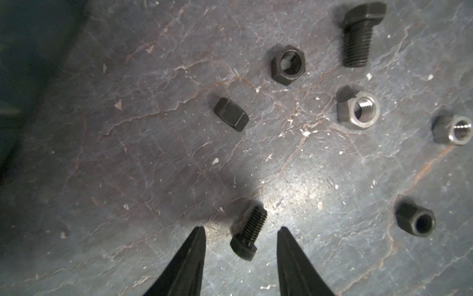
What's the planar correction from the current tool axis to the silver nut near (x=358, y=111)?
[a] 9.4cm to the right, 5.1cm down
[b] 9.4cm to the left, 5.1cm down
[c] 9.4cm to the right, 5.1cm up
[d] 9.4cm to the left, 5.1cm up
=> [c] 9.4cm to the right, 5.1cm up
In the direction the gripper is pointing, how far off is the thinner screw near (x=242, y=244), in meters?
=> 0.010m
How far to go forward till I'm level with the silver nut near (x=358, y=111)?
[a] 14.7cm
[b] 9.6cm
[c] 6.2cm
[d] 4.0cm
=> [c] 6.2cm
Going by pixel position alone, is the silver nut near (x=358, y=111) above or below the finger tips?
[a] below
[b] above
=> [b] above
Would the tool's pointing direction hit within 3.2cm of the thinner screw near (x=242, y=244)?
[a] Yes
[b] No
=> [a] Yes
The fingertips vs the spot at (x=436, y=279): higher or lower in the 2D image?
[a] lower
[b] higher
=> [b] higher
